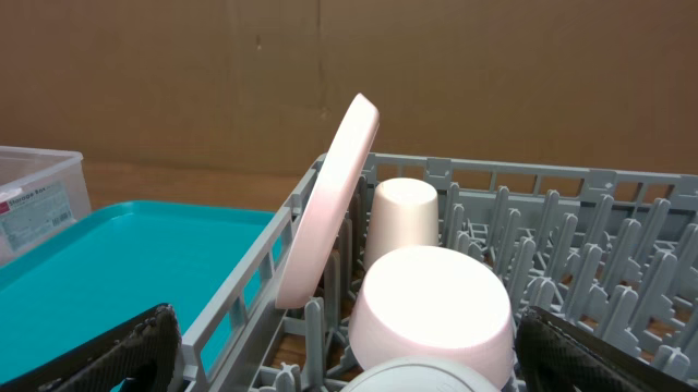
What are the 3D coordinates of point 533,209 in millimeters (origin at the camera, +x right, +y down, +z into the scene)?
(232, 19, 436)

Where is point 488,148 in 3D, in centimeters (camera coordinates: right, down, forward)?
(23.0, -7.4, 57.3)

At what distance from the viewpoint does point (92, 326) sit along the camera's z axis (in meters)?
0.33

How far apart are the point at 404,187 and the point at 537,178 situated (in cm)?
20.4

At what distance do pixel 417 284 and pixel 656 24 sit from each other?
1.675 feet

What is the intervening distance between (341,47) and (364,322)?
443mm

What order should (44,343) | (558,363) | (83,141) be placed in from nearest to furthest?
(558,363)
(44,343)
(83,141)

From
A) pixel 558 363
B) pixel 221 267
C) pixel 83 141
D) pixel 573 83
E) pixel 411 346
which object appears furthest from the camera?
pixel 83 141

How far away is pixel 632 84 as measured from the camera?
498mm

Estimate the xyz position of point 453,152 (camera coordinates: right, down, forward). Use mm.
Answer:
(177, -69, 587)

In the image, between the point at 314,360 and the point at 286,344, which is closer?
the point at 314,360

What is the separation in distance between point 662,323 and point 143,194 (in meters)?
0.70

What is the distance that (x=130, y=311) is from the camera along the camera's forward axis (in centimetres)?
34.4

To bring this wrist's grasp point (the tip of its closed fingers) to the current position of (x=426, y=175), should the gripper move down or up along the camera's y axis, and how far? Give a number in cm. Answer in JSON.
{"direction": "up", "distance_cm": 5.9}

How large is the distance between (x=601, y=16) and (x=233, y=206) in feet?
1.91

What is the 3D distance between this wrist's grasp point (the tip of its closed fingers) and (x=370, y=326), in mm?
142

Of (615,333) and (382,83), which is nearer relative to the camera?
(615,333)

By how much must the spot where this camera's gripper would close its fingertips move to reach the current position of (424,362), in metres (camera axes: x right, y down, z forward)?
(0.038, 0.047, 0.077)

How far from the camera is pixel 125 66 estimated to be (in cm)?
62.7

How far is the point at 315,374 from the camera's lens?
259 millimetres

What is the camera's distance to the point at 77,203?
0.47 m

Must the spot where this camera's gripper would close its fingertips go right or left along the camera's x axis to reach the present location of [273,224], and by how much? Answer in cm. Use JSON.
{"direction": "left", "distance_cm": 6.2}

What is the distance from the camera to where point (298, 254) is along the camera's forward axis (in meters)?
0.22

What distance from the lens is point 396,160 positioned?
0.45 metres

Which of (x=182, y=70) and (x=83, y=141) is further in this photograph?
(x=83, y=141)

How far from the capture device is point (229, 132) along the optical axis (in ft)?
2.12

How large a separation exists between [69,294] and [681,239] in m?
0.67
